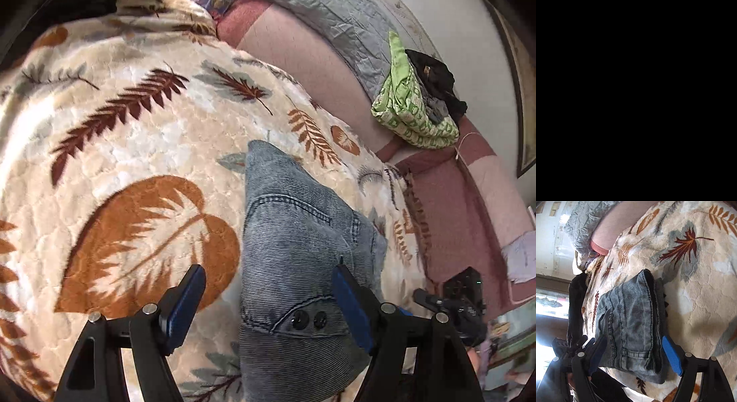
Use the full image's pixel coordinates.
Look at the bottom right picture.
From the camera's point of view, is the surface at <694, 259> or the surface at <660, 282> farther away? the surface at <660, 282>
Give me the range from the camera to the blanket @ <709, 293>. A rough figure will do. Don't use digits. four inches
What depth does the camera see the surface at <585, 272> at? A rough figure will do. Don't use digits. thirty-one inches
